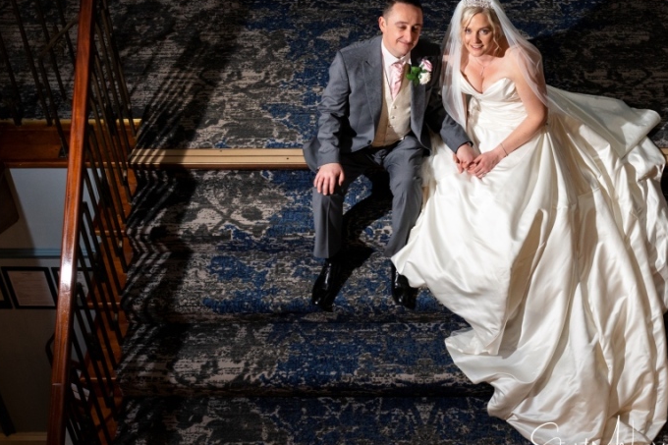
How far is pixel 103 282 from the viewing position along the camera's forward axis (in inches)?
147

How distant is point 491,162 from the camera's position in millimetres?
3432

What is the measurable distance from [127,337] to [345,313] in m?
1.07

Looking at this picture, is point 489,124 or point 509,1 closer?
point 489,124

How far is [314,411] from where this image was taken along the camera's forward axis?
11.8 ft

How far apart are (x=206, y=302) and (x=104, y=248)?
0.57 meters

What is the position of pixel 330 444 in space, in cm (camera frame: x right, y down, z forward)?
(-2, 99, 348)

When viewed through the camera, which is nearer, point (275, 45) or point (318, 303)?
point (318, 303)

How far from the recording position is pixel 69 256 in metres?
3.30

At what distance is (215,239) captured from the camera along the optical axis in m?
3.95

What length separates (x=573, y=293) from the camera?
3300 millimetres

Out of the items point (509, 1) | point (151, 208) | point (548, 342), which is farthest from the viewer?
point (509, 1)

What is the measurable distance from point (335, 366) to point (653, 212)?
1.63 meters

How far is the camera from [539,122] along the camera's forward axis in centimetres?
339

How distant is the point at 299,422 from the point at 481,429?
0.83 m

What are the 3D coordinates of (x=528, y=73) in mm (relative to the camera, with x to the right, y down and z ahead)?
(830, -639, 3324)

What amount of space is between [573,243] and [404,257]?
2.50 ft

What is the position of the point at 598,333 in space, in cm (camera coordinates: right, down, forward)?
(113, 47, 329)

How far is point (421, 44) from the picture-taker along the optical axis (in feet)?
11.5

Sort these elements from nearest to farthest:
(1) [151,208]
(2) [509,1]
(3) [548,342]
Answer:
1. (3) [548,342]
2. (1) [151,208]
3. (2) [509,1]

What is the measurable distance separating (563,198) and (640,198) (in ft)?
1.64

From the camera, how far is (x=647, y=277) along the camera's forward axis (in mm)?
3421
